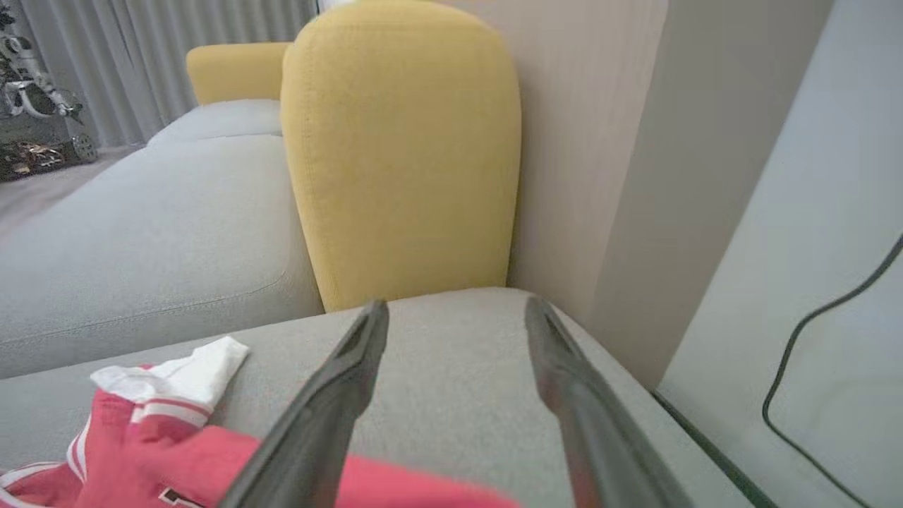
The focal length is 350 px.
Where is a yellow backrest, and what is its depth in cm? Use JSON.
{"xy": [403, 99], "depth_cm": 38.8}
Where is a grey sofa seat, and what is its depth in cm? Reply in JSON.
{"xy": [456, 422], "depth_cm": 27.9}
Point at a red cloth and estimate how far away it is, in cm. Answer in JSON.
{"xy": [142, 454], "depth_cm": 20.8}
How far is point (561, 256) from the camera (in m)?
0.49
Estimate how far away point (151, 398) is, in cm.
25.1
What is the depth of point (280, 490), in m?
0.06
